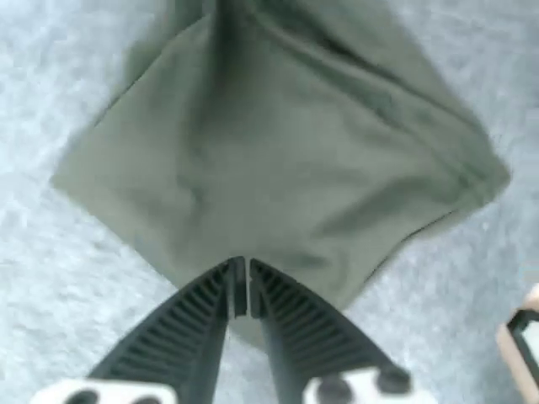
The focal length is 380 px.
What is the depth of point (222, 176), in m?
0.182
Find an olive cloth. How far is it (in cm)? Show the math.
Pixel: (290, 136)
Edges: (176, 285), (408, 37)
Size in pixels = √((408 − 176)² + (285 − 37)²) = 340 px
Physical size ≈ 16.4 cm
Depth = focal length × physical size ÷ size in pixels = 380 × 16.4 ÷ 340 = 18.3 cm
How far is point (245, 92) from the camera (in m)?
0.166
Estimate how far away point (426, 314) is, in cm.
21.3
